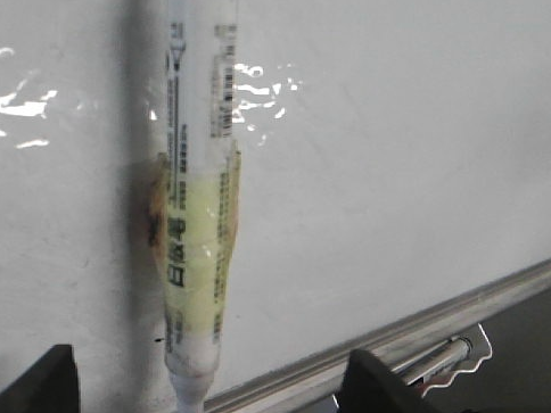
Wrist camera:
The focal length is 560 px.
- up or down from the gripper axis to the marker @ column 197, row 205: up
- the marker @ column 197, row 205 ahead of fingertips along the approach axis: 1.0 in
